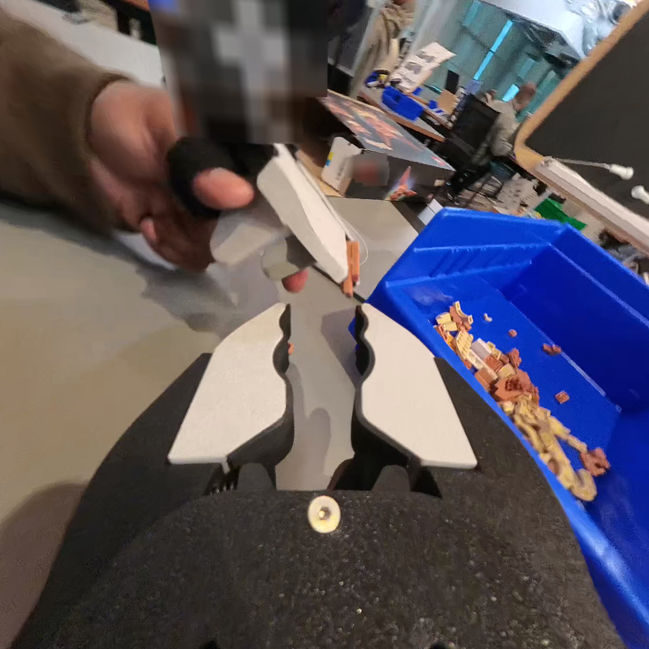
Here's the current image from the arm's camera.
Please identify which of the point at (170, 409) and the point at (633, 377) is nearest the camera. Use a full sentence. Of the point at (633, 377) and the point at (170, 409), the one nearer the lens is the point at (170, 409).
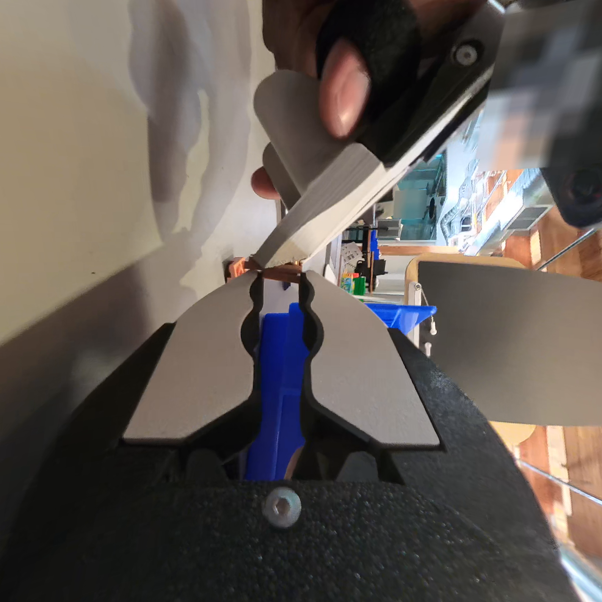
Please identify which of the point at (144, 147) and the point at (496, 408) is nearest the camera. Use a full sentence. Of the point at (496, 408) and the point at (144, 147), the one nearer the lens is the point at (144, 147).
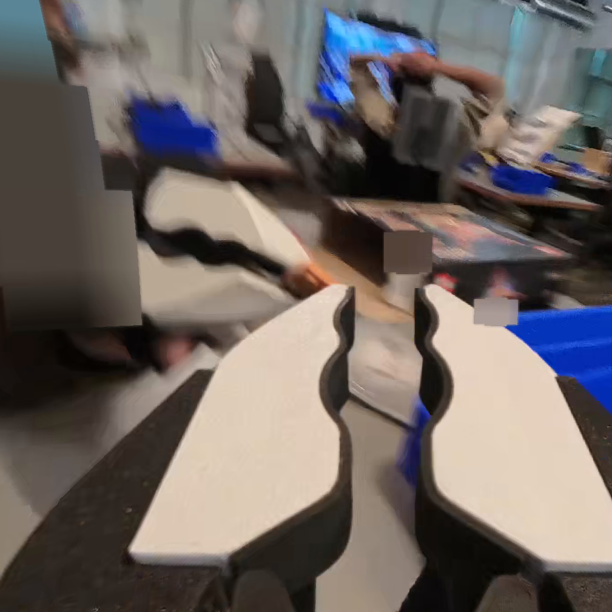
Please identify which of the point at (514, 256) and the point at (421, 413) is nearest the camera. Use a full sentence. Of the point at (421, 413) and the point at (514, 256), the one nearer the lens is the point at (421, 413).
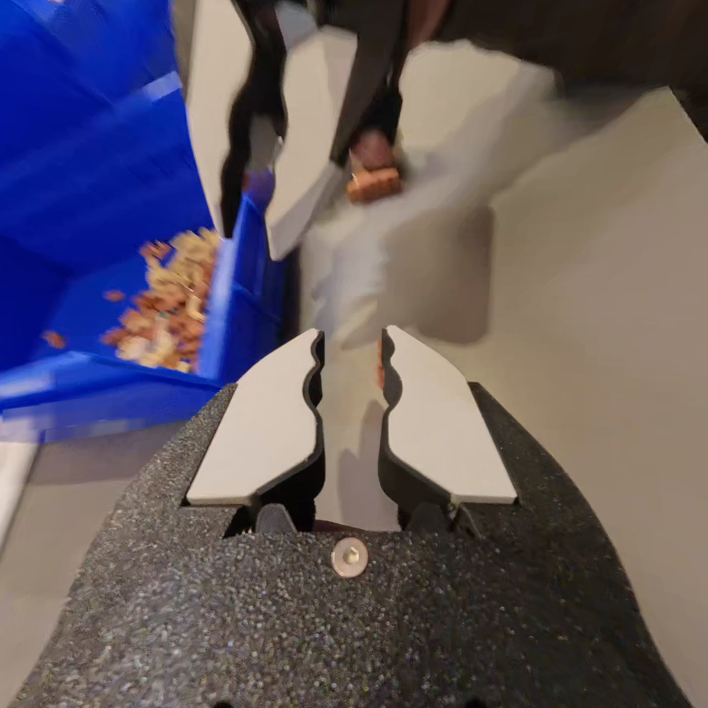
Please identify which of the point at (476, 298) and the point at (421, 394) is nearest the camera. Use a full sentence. Of the point at (421, 394) and the point at (476, 298), the one nearer the lens is the point at (421, 394).
